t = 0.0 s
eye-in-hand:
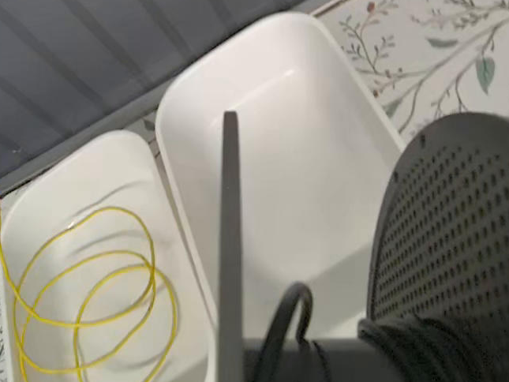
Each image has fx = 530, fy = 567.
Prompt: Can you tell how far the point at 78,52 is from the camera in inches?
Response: 20.4

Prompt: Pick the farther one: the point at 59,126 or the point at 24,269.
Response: point at 59,126

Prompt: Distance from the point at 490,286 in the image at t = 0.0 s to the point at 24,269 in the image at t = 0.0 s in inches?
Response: 16.9

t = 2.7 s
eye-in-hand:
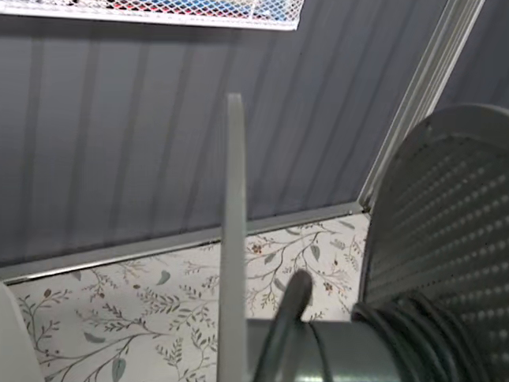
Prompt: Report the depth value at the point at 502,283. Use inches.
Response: 4.9

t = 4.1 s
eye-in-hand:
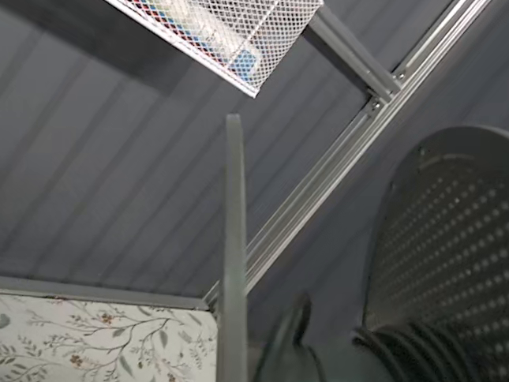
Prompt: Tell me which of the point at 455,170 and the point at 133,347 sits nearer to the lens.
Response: point at 455,170

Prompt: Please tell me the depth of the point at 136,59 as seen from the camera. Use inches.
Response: 21.9

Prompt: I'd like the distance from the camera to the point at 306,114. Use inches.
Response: 30.8

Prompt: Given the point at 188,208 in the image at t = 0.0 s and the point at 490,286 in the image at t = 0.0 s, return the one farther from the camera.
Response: point at 188,208 in the image at t = 0.0 s

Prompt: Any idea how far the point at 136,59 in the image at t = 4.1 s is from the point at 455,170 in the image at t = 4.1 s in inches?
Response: 18.4

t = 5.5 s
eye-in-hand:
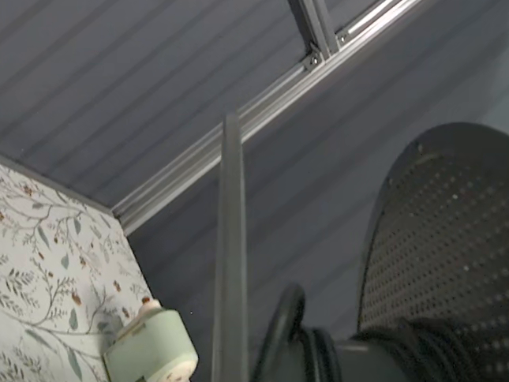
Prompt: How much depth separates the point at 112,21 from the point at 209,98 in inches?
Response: 8.9

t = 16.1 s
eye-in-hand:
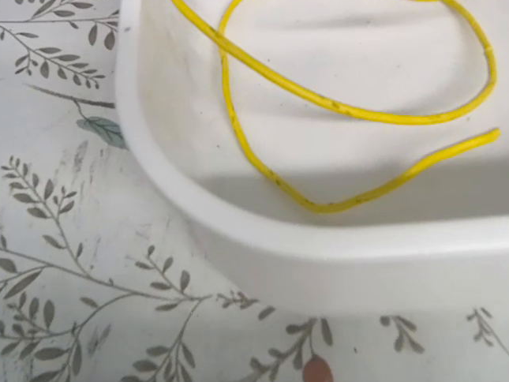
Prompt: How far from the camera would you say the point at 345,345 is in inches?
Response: 6.1

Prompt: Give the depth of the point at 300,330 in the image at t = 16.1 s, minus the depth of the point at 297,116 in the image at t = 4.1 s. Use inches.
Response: -24.5

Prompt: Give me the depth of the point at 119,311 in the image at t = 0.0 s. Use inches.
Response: 18.4

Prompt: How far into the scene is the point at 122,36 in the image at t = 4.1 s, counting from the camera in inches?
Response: 20.7

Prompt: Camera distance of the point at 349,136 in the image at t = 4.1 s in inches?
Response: 34.2

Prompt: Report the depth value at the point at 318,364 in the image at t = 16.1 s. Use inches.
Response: 6.0

